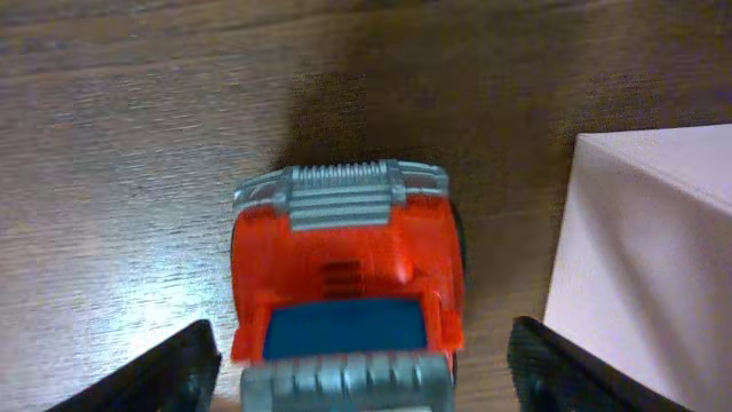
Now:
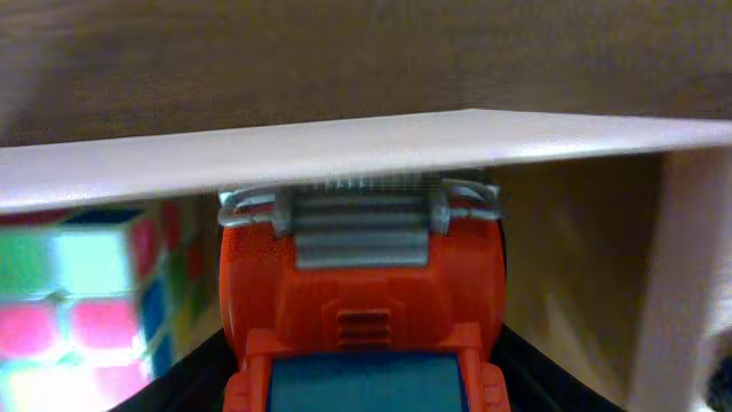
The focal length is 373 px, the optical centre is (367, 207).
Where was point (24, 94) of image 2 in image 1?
[642, 66]
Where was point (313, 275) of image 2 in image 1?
moved
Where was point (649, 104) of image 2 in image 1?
out of view
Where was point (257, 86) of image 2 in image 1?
out of view
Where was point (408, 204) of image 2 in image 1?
moved
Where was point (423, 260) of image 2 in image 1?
moved
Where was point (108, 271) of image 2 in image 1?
out of view
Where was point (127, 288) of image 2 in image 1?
out of view
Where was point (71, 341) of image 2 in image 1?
out of view
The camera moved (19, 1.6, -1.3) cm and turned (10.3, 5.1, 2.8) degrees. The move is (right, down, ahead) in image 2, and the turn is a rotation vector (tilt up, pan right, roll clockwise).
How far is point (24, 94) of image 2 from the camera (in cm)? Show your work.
In image 1: (642, 66)
Lens distortion: small
Without the rotation = (642, 66) rotated by (-10.3, -5.1, -2.8) degrees = (577, 133)
Disparity in x = 577 - 24 = 553 px
Pixels from centre = 577 - 367 = 210 px
Depth = (focal length * move right - pixels from centre * move ahead) / disparity = (373 * 19 - 210 * (-1.3)) / 553 = (7087 - (-273)) / 553 = 7360 / 553 = 13.3 cm
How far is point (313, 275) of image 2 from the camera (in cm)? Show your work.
In image 1: it moved, so can't triangulate
Depth by eye ≈ 6.9 cm
